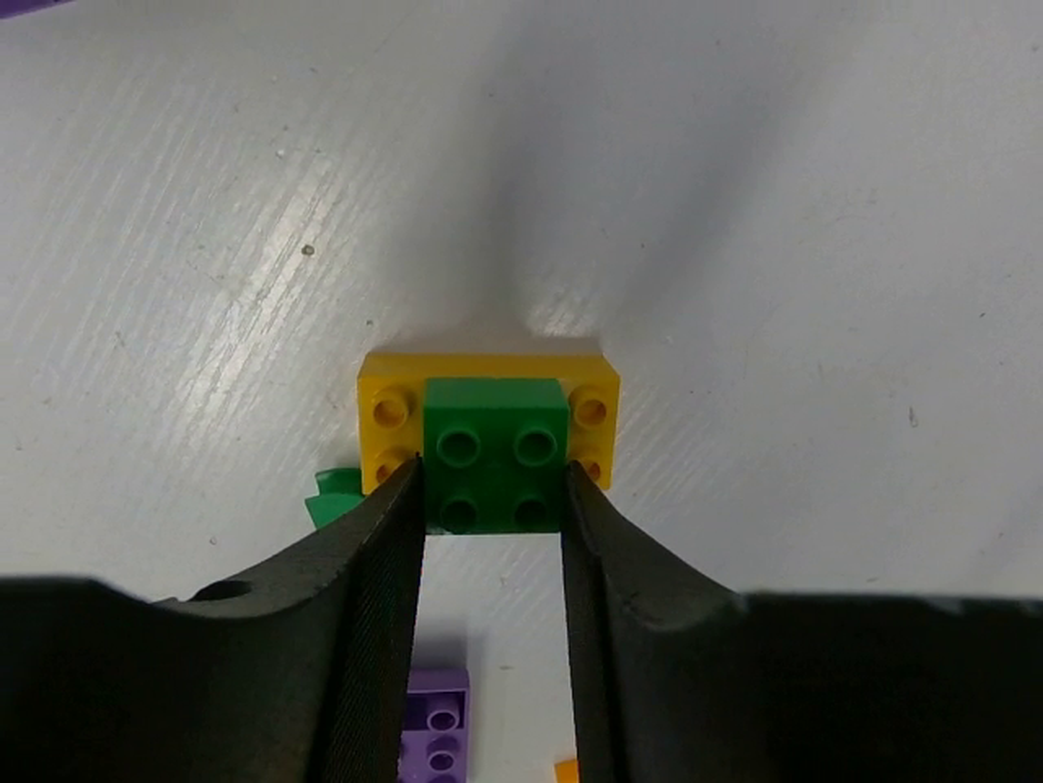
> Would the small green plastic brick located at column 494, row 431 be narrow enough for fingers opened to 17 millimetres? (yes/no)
no
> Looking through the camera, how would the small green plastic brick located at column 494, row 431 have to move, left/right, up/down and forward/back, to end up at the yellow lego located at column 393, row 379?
24 millimetres left, 12 millimetres up, 11 millimetres forward
